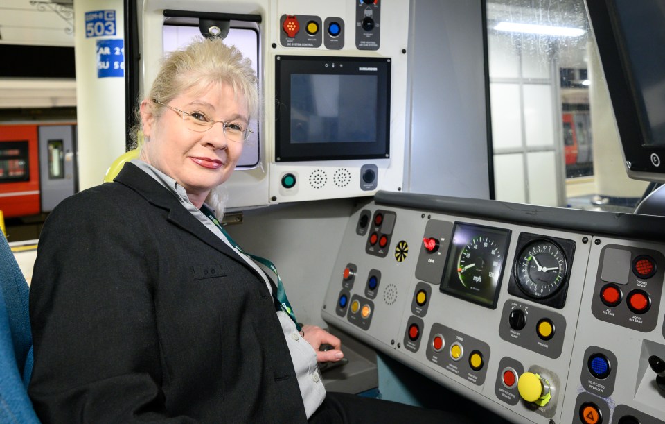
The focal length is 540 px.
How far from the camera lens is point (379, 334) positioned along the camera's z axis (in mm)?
1988

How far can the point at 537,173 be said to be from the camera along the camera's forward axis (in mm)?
2377

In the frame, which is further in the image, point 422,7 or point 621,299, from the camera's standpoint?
point 422,7

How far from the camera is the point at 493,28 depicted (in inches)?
94.8

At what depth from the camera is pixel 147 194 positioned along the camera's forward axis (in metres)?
1.20

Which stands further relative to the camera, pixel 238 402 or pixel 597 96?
pixel 597 96

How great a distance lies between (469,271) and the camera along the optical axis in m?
1.72

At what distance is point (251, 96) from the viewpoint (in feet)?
4.61

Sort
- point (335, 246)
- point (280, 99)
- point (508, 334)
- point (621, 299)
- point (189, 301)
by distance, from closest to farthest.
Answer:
point (189, 301), point (621, 299), point (508, 334), point (280, 99), point (335, 246)

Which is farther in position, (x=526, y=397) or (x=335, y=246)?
(x=335, y=246)

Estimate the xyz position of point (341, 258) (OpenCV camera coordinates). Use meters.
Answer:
(0.04, 0.20, 2.35)

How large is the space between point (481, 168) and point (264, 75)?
107 centimetres

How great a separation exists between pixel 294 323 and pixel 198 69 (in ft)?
2.25

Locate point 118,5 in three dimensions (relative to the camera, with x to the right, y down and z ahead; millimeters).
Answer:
(-1059, -1019, 2656)

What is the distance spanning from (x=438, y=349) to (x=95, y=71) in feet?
7.13

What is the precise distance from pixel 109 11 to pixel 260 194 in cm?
139

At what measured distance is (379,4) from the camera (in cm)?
211

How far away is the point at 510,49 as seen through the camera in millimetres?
2369

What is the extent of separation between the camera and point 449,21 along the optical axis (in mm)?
2309

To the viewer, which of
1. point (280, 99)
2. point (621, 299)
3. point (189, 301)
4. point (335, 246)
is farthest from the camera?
point (335, 246)

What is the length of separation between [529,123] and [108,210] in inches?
74.0

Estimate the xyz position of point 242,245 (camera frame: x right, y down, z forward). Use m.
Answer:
(-0.37, 0.14, 2.20)

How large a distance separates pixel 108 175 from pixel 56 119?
612cm
